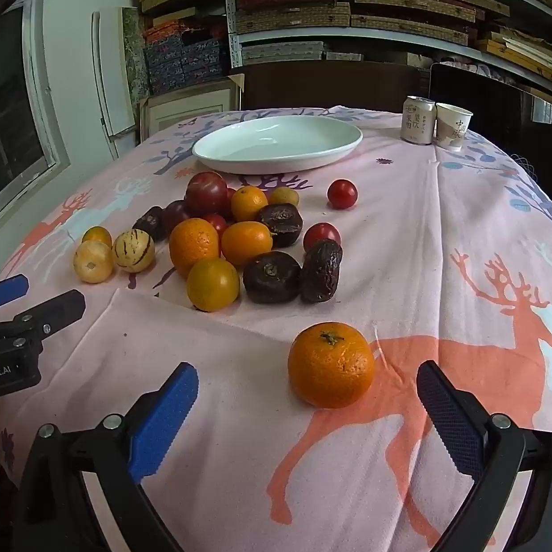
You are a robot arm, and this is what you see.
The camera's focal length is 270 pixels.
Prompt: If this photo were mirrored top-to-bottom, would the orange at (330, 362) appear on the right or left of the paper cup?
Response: left

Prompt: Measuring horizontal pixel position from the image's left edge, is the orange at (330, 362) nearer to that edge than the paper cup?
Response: yes

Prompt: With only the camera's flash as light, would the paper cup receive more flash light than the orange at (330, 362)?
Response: no

